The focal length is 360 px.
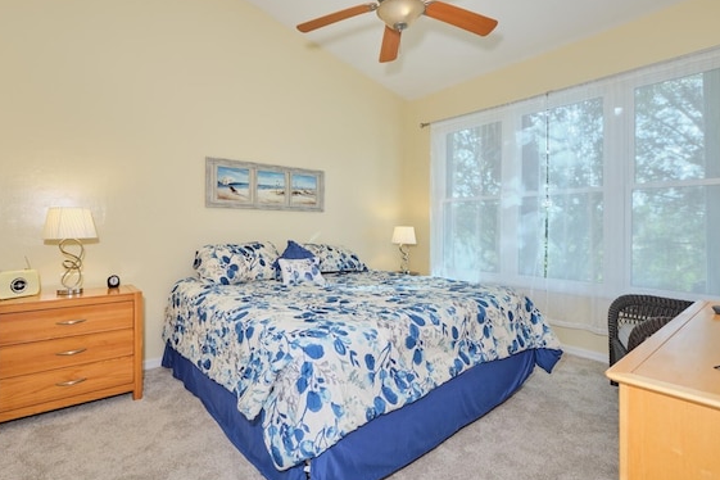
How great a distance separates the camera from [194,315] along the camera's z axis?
2306mm

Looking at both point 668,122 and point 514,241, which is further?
point 514,241

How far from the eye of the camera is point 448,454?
184cm

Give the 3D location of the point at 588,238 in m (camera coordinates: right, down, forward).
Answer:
(1.95, -0.02, 3.21)

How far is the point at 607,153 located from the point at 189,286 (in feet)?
11.5

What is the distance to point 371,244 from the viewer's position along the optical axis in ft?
14.6

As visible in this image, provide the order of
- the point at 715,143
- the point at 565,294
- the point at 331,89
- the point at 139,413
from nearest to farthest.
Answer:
the point at 139,413
the point at 715,143
the point at 565,294
the point at 331,89

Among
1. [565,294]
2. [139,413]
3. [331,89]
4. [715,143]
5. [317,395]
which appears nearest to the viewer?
[317,395]

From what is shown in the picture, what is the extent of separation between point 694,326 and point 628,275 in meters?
1.78

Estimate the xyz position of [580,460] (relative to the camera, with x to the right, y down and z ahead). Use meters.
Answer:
(1.06, 1.06, 1.82)

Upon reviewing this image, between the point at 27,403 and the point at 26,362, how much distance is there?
0.23 m

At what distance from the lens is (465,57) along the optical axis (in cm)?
366

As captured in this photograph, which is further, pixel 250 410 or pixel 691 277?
pixel 691 277

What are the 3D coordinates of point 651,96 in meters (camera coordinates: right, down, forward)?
(2.25, -1.11, 2.91)

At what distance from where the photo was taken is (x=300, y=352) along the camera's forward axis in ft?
4.61

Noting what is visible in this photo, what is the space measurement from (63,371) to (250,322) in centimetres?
130

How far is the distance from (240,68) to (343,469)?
3.32m

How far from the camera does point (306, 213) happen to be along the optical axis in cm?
382

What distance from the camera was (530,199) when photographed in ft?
11.7

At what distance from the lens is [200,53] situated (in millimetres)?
3078

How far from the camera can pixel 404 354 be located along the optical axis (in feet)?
5.70

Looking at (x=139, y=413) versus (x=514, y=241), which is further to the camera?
(x=514, y=241)

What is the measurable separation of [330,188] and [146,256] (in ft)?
6.45
